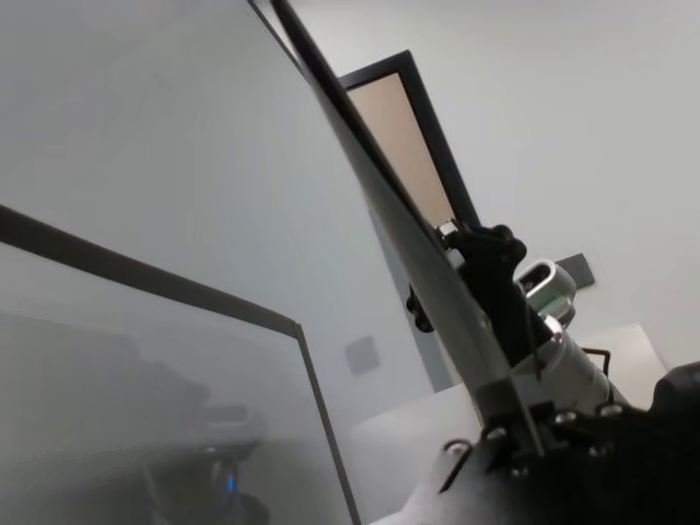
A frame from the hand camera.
the surface at (1, 487) z distance from camera (mm):
189
range to the surface at (598, 185) (mm):
1739
the surface at (448, 59) camera range (mm):
1916
camera range gap the surface at (265, 97) over the surface at (95, 304) (mm):
390
the surface at (598, 185) to the surface at (448, 59) dist (mm):
565
